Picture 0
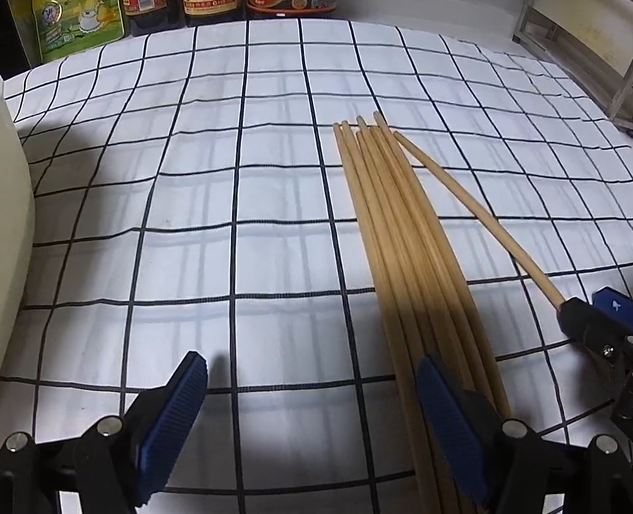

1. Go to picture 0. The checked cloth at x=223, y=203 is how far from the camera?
~17.2 centimeters
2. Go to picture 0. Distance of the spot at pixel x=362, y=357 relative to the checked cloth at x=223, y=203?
~10.1 centimeters
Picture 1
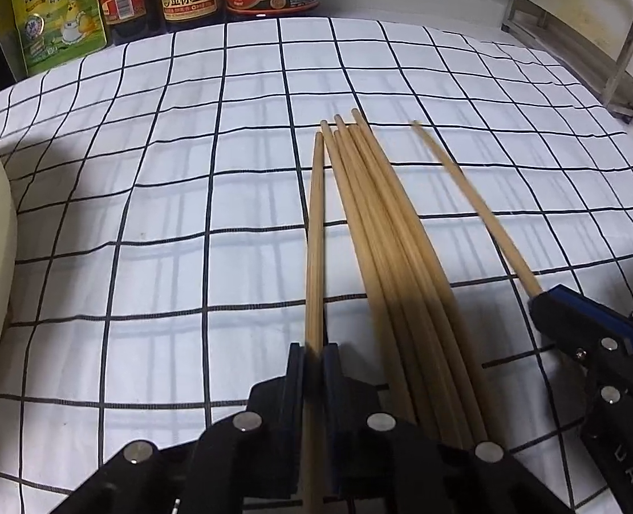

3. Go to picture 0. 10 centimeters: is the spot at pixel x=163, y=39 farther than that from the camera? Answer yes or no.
yes
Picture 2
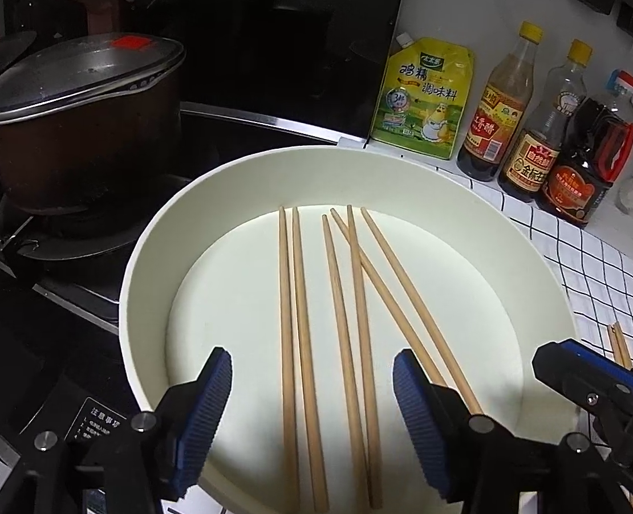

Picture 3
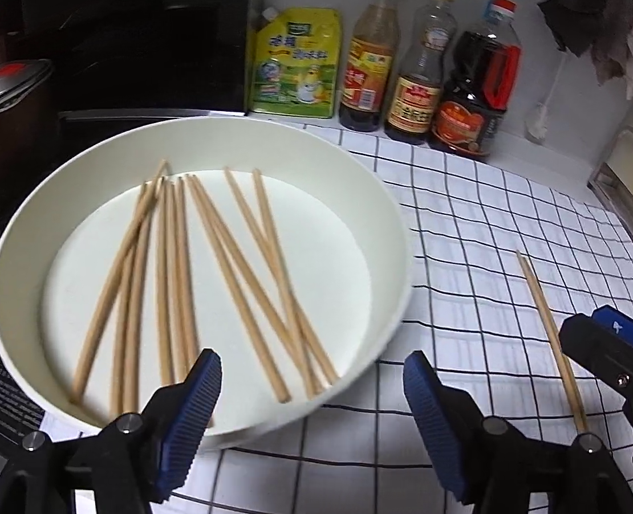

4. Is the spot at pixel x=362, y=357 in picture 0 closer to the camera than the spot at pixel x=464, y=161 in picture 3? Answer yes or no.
yes
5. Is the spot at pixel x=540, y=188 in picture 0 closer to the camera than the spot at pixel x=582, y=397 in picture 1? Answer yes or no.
no
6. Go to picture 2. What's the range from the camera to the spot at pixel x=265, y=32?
~40.0 centimeters
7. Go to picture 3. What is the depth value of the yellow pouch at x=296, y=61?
~46.8 centimeters
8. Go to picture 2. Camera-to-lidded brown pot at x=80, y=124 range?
~17.9 centimeters
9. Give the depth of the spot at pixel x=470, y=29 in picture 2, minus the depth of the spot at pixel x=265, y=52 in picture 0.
12.8 centimeters
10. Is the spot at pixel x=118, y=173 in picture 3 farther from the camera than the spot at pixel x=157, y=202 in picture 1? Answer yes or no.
yes
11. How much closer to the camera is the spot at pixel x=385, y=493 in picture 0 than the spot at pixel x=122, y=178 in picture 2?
12.6 centimeters
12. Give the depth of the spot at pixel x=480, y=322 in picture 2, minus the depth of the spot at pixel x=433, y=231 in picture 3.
-10.1 centimeters
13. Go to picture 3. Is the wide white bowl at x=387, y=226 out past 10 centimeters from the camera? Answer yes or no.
yes
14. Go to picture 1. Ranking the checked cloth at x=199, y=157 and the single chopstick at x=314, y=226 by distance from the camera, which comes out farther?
the checked cloth
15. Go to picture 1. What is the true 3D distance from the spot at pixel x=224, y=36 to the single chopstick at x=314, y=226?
~21.6 centimeters
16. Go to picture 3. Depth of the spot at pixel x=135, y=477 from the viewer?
~5.5 centimeters
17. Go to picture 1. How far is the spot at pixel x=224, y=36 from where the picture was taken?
~25.5 centimeters
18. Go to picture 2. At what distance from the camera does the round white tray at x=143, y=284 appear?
~18.3 centimeters
